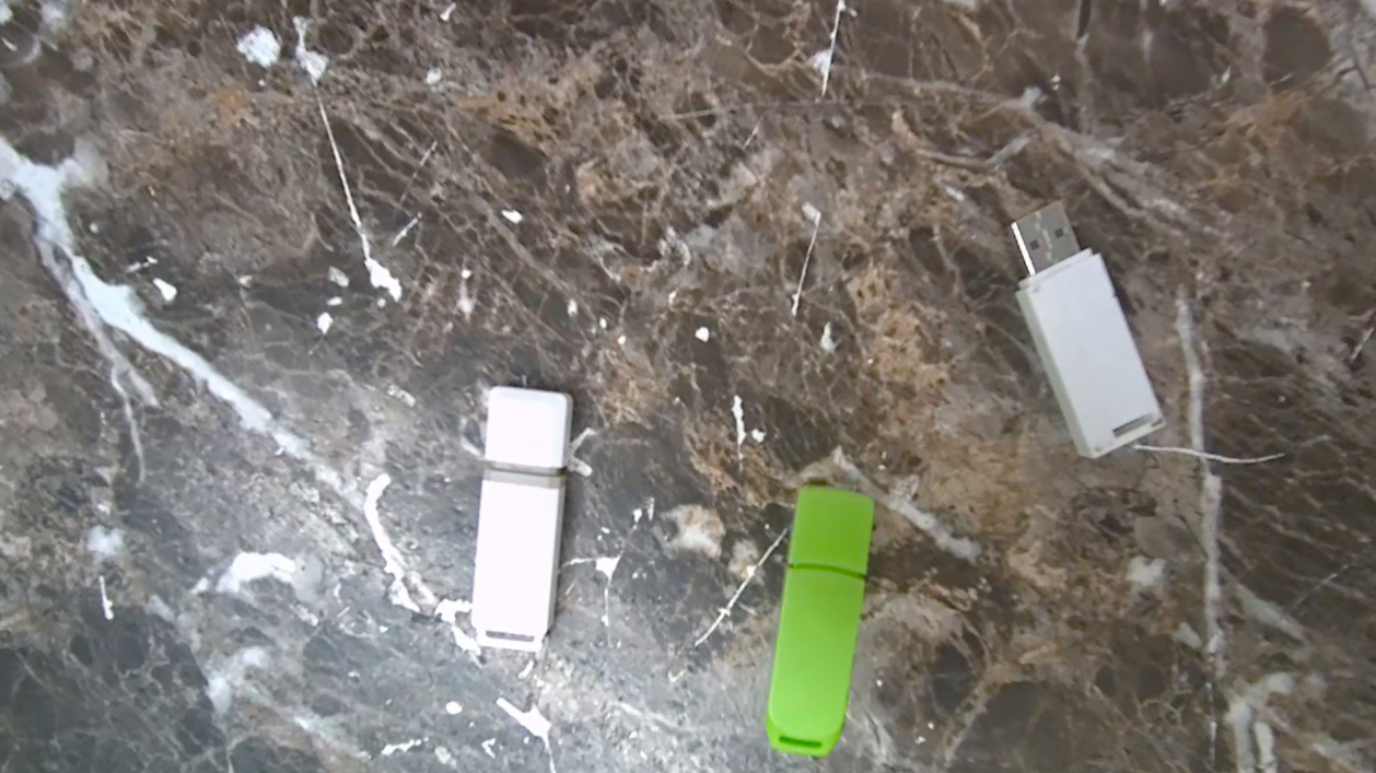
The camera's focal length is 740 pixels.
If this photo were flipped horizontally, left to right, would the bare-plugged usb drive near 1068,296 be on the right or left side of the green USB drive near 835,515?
Left

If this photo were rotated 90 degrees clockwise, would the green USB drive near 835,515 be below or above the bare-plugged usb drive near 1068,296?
Above

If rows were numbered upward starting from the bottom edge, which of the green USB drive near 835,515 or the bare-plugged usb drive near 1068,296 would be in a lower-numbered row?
The green USB drive

